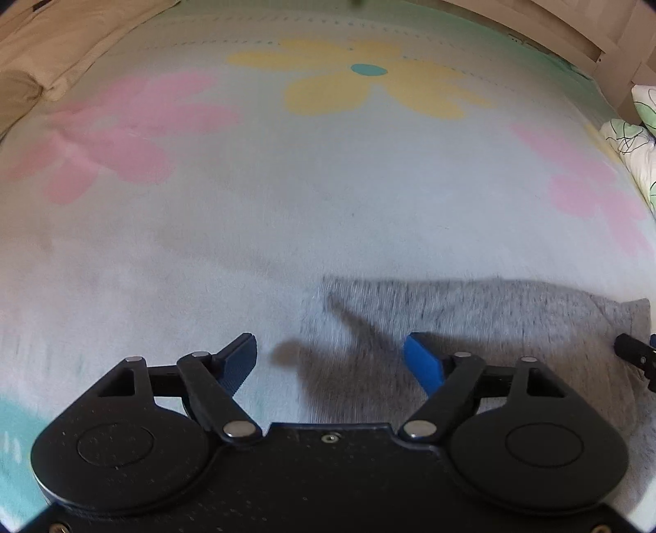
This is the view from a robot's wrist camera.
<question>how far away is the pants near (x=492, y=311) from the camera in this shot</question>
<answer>17.3 cm</answer>
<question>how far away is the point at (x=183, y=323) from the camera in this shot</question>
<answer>14.0 cm</answer>
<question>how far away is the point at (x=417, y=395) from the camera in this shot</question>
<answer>14.2 cm</answer>
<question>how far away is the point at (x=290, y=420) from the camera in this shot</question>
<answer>12.8 cm</answer>
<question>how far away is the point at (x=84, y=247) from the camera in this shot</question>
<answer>15.9 cm</answer>
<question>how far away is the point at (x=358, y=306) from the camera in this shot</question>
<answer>16.0 cm</answer>
